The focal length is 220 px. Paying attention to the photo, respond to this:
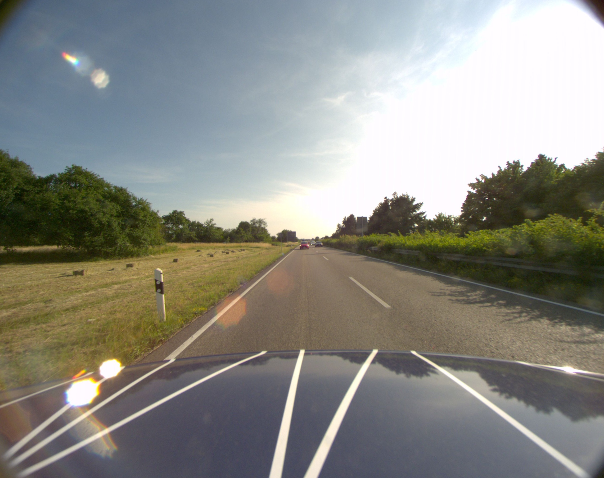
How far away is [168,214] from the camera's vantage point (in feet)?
253

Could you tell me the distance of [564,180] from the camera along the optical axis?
2012 cm

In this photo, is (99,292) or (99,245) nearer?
(99,292)

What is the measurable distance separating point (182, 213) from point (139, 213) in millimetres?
57726

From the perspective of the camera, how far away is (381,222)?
2886 inches

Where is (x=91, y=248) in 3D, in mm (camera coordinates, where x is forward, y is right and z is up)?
(21306, -20724, -989)

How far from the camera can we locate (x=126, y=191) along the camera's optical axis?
86.7 feet

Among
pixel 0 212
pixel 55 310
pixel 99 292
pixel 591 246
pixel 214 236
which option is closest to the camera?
pixel 591 246

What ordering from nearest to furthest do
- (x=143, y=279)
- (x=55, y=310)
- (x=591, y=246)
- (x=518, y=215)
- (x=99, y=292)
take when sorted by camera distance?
(x=591, y=246) < (x=55, y=310) < (x=99, y=292) < (x=143, y=279) < (x=518, y=215)

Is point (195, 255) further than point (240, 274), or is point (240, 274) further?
point (195, 255)

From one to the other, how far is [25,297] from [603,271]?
17257 mm

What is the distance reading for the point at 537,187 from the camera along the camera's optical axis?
23.5 m

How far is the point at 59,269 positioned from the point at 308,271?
65.2 ft

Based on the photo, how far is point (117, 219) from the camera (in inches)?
932

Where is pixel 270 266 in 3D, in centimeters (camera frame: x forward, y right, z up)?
(1469, -218, -190)

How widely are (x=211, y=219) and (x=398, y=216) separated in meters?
58.3

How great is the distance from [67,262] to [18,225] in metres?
4.91

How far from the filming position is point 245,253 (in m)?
36.3

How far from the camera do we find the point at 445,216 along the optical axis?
4024cm

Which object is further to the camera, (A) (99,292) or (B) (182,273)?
(B) (182,273)

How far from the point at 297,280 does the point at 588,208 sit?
1051 inches

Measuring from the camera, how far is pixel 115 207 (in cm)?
2438

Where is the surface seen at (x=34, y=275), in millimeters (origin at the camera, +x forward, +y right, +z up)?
(13483, -16677, -2251)
